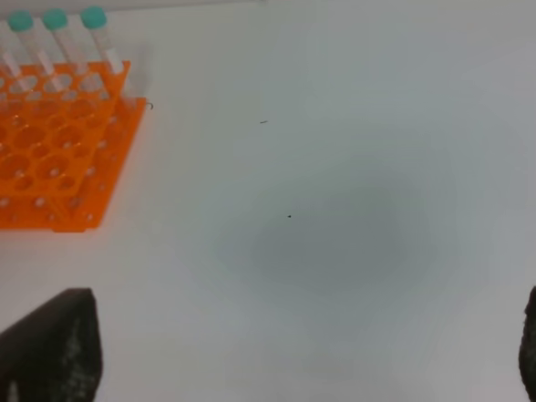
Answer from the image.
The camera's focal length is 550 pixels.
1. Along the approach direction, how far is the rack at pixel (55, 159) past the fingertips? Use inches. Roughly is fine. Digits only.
14
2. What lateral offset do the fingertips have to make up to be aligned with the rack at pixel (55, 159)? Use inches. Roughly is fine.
left: 8
